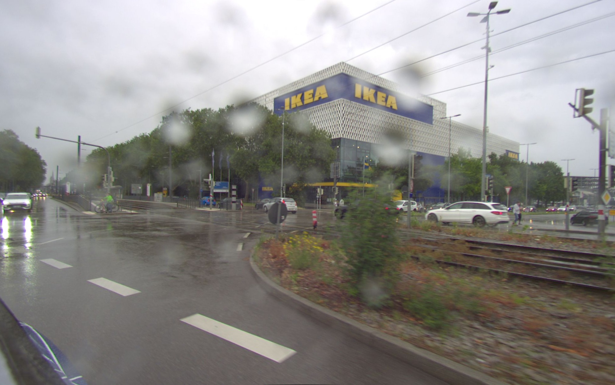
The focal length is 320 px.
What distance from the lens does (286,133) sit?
54.9 m

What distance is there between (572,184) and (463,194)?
202ft

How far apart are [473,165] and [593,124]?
64.8 metres

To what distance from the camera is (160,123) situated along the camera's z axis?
228 ft

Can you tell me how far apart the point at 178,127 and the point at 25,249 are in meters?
63.2

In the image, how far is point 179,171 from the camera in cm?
7758

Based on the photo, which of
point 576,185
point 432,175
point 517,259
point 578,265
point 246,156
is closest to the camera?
point 578,265

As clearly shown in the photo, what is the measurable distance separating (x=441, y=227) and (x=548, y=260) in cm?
693

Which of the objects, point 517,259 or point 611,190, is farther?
point 611,190

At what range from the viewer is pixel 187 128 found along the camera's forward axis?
68422 mm

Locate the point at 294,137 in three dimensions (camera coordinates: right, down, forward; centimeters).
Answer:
(-143, -917, 5551)

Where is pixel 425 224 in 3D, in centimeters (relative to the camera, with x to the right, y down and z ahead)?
(577, 148, 1497)

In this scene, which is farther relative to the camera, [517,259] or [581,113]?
[581,113]

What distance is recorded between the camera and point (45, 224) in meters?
16.7

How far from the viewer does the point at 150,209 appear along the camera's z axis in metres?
38.8

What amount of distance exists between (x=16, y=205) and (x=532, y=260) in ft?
117

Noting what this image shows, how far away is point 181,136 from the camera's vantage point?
221 feet

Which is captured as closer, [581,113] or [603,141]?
[581,113]

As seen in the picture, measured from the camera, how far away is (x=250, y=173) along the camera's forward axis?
6098 cm

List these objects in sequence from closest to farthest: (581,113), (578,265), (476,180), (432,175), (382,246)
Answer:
(578,265)
(382,246)
(581,113)
(432,175)
(476,180)

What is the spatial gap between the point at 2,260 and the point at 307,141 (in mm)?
48607

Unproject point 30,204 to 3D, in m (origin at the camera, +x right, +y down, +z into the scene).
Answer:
(-23.81, 1.14, 28.01)

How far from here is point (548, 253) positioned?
9.67 metres
